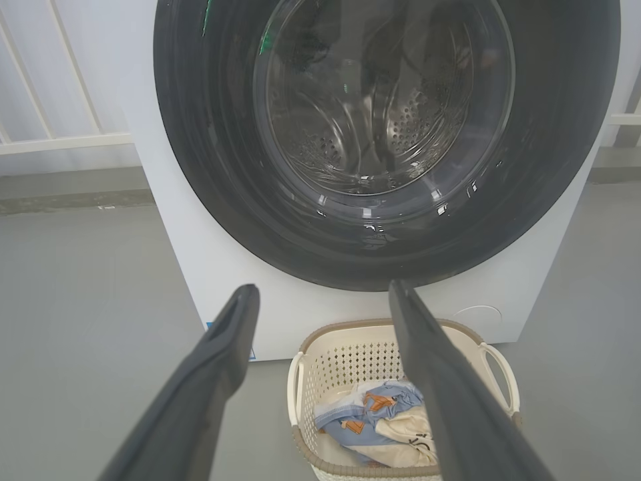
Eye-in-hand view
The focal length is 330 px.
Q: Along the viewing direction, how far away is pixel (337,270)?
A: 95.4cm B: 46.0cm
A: B
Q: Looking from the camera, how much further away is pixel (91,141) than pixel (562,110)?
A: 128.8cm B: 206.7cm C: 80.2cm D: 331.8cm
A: C
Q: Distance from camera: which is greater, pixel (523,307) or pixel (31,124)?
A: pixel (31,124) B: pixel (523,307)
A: A
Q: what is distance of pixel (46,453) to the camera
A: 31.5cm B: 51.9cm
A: B
